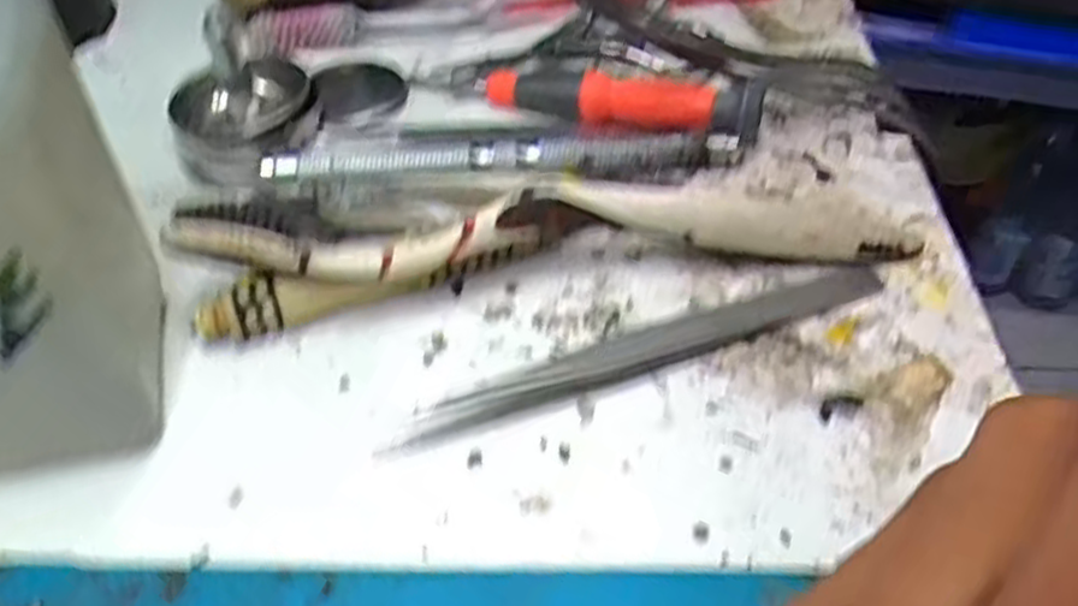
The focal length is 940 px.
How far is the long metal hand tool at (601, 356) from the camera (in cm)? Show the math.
Opposite edges: (398, 433), (877, 273)
Physical size across the view: about 11.6 cm
Size in pixels = sqrt((877 - 398)^2 + (433 - 273)^2) = 505 px
Distance = focal length * physical size / size in pixels = 940 * 11.6 / 505 = 21.6 cm
